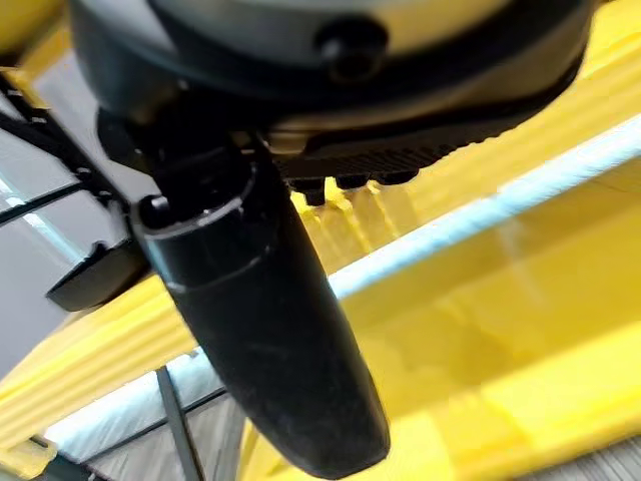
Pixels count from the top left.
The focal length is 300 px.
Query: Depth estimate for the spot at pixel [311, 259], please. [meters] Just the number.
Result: 0.067
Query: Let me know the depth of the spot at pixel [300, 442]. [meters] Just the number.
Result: 0.076
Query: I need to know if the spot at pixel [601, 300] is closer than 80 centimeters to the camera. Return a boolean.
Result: true
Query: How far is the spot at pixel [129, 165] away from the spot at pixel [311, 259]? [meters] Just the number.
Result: 0.042
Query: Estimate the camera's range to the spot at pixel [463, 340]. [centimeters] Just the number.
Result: 44.8
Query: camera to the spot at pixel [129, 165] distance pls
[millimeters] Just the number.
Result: 62
